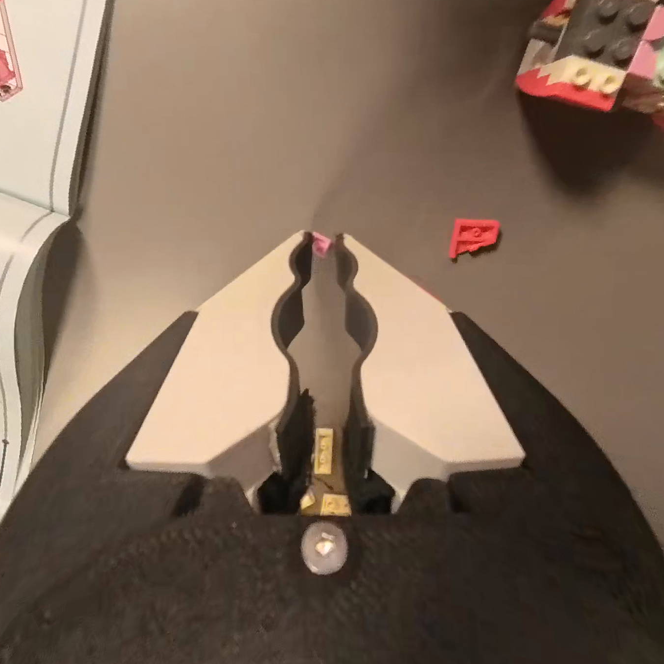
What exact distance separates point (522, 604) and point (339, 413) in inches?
5.60

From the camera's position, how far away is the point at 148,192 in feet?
0.475

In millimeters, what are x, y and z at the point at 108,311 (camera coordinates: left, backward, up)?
(95, -168, 10)

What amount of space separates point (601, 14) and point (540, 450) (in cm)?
10.6

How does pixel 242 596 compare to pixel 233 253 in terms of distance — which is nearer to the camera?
pixel 242 596

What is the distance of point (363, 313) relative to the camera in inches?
4.04

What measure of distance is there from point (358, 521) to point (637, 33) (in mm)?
131

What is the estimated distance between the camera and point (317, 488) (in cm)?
21.2

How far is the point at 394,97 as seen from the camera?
0.424ft

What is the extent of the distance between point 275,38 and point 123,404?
12.3 centimetres

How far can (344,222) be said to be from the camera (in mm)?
150

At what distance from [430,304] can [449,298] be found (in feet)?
0.232

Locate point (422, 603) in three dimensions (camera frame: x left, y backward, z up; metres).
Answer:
(-0.010, -0.050, -0.031)

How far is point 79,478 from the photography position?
0.212 ft

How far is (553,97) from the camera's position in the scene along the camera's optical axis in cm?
10.3

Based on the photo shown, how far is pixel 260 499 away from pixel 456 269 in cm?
14.8

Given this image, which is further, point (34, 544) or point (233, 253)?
point (233, 253)

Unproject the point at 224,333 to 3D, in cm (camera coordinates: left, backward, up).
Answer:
(2.4, -9.0, 0.0)

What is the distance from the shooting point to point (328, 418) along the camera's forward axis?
7.59 inches

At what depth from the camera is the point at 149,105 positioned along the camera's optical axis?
0.429 feet
